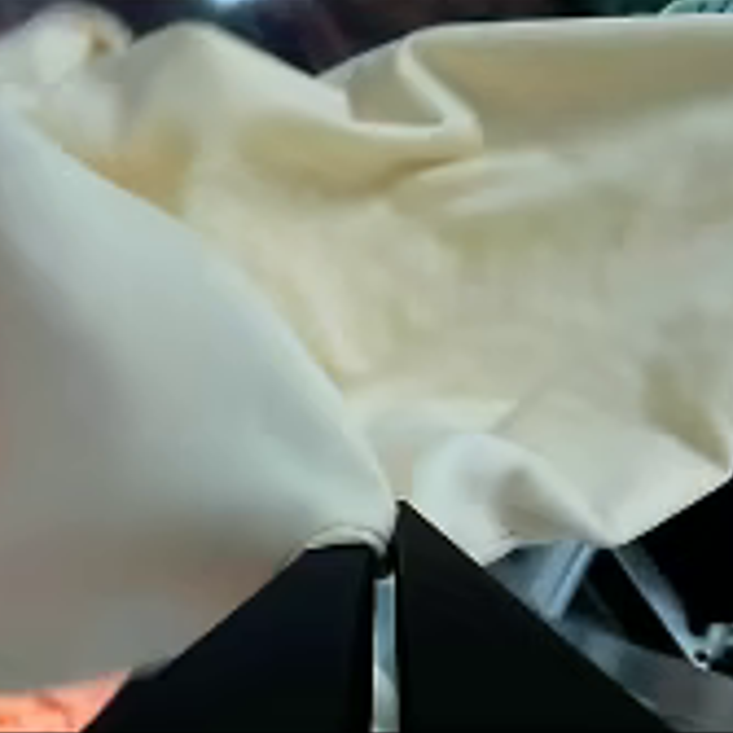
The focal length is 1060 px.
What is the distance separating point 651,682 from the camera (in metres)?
0.544

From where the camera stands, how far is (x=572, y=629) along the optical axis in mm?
695

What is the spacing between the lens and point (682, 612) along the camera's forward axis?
757mm

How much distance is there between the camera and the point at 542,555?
2.281ft

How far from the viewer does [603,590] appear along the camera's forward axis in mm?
723

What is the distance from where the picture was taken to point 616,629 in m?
0.729

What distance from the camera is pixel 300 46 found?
25.31 inches

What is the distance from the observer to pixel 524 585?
26.66 inches

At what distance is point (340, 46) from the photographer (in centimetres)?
66.4
